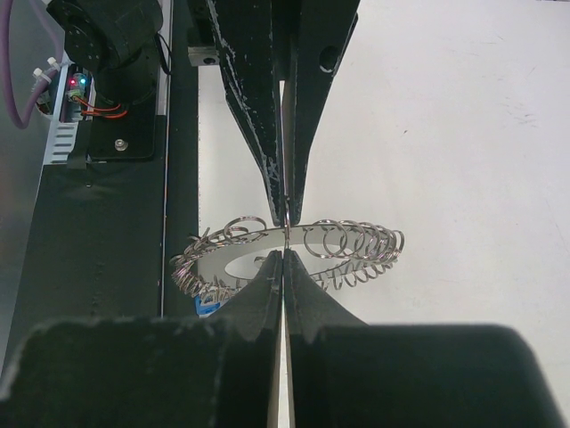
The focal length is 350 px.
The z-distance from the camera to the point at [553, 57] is fifty-seven centimetres.
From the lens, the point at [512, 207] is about forty-four centimetres away.
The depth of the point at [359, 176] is forty-two centimetres.
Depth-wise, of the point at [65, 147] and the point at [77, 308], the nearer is the point at [77, 308].
